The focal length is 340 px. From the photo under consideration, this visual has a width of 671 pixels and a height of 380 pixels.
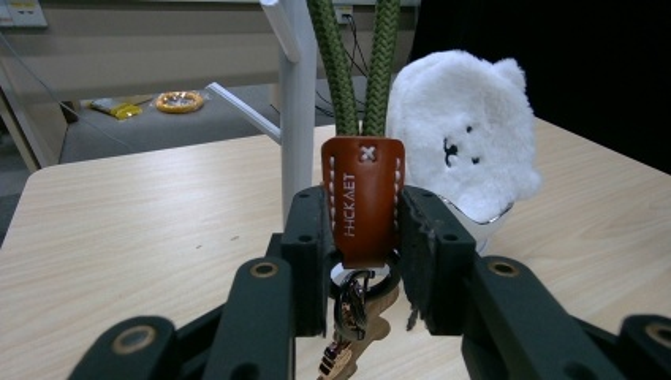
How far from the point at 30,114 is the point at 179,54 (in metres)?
0.62

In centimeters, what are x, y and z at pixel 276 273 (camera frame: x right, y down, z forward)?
(-1.1, 1.6, 6.5)

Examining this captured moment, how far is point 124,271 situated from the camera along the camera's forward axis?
0.28m

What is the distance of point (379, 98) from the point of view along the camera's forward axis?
9.2 cm

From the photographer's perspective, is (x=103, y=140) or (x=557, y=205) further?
(x=103, y=140)

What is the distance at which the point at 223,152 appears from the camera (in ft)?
1.51

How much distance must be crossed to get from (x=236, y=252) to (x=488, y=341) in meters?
0.28

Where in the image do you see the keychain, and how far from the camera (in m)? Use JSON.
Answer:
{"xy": [363, 208], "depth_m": 0.091}

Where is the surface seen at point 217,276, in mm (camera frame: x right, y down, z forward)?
(-99, 72, 288)

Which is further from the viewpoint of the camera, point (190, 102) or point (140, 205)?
point (190, 102)

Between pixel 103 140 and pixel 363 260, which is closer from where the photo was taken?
pixel 363 260

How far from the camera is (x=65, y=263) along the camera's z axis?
28.6 cm

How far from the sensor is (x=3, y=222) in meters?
1.24

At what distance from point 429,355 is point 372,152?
210 millimetres

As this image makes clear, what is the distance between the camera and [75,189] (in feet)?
1.21

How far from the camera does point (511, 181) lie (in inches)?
11.17

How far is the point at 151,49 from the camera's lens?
1347mm

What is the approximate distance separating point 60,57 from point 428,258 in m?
1.63
